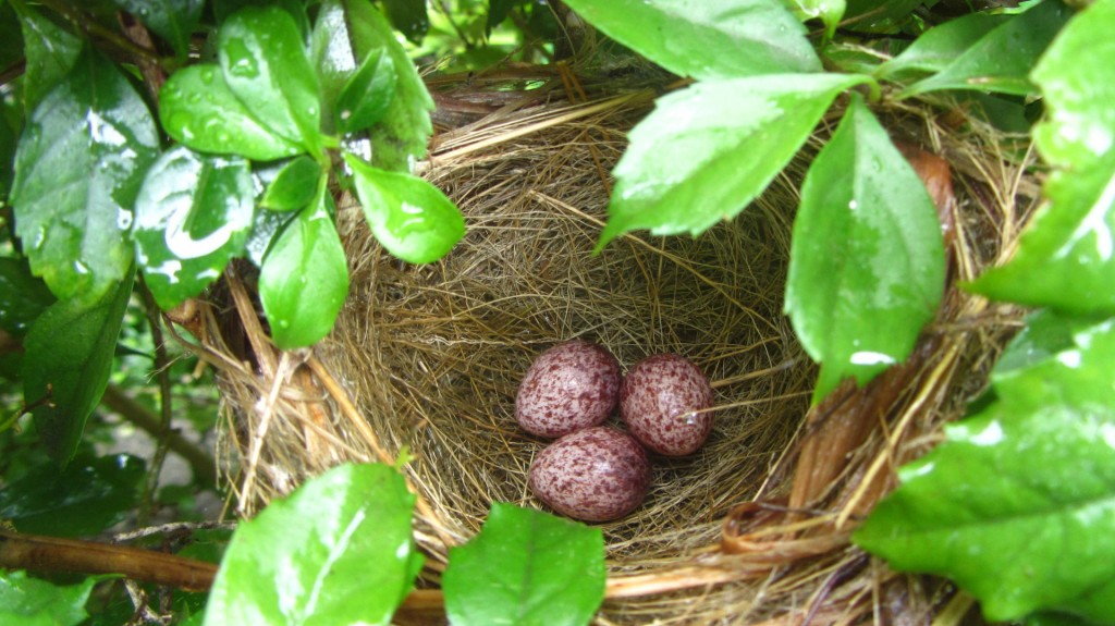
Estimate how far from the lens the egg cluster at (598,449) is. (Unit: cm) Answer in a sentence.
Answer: The depth of the egg cluster at (598,449) is 18.6 centimetres.
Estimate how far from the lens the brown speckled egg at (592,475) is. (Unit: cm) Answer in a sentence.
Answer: The depth of the brown speckled egg at (592,475) is 18.1 centimetres.
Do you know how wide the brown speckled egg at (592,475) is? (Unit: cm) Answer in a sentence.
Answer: The true width of the brown speckled egg at (592,475) is 1.7 centimetres.
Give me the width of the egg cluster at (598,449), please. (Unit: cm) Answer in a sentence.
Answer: Width-wise, the egg cluster at (598,449) comes in at 3.3 centimetres.
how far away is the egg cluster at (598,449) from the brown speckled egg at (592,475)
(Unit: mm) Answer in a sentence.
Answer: The egg cluster at (598,449) lies at a distance from the brown speckled egg at (592,475) of about 7 millimetres.
